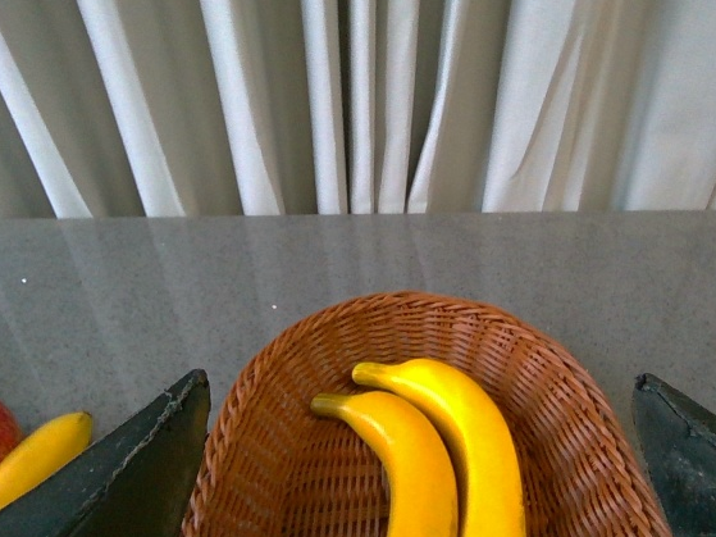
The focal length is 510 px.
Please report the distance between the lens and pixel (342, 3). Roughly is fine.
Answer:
55cm
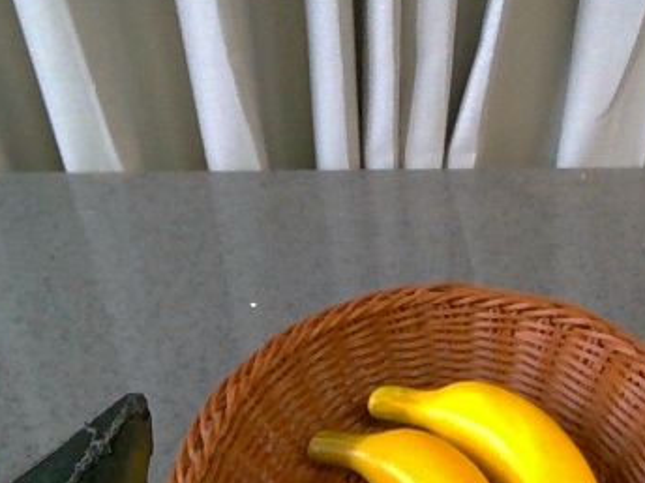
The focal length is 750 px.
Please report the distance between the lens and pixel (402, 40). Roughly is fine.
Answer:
61cm
